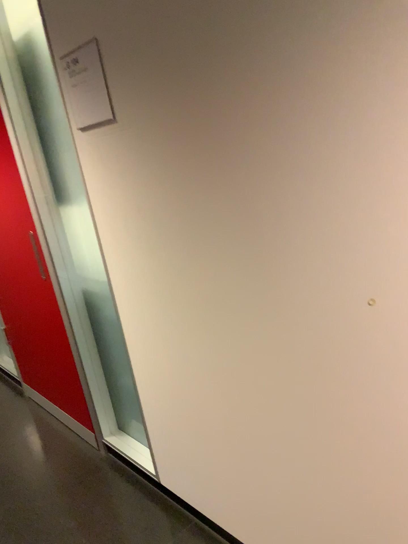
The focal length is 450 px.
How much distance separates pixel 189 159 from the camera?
111 cm

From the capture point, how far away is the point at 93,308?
2057 mm

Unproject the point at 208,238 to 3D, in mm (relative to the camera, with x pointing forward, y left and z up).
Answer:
(1145, -13, 71)

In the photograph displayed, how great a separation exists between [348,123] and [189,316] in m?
0.74

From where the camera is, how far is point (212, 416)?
1.42 metres

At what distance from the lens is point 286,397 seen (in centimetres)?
112

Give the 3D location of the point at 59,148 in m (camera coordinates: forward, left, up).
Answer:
(1.84, 0.58, 0.48)

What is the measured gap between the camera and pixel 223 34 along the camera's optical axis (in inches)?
36.3

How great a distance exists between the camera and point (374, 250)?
82 cm

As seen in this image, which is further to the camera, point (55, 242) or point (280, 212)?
point (55, 242)

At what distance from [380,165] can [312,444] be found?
701mm

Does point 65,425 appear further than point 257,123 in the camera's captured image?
Yes

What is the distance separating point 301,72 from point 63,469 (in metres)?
2.09

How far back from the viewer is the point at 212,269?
3.85 feet

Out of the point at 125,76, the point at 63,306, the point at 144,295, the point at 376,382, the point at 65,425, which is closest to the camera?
the point at 376,382

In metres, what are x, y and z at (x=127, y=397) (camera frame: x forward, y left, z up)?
(2.10, 0.35, -0.61)

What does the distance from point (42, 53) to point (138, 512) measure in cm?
186

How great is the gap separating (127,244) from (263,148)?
0.69 meters

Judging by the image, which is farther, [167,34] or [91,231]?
[91,231]

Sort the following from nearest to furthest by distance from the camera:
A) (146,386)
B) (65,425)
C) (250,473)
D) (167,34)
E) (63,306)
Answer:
(167,34), (250,473), (146,386), (63,306), (65,425)

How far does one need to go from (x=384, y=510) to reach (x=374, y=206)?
2.27 feet

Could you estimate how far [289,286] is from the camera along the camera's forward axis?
1003mm

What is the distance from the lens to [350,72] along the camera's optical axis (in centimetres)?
75
